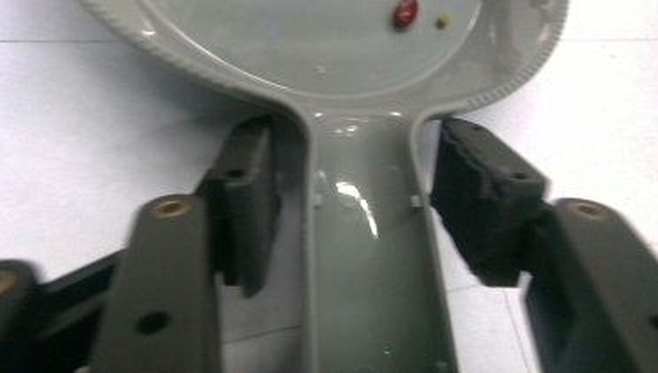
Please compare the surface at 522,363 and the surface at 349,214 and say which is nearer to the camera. surface at 349,214
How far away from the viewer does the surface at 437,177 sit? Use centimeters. 9.4
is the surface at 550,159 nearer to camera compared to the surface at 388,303 No.
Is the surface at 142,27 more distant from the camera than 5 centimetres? Yes.
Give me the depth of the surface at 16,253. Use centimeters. 9.5
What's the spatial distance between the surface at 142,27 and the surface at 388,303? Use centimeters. 8.5
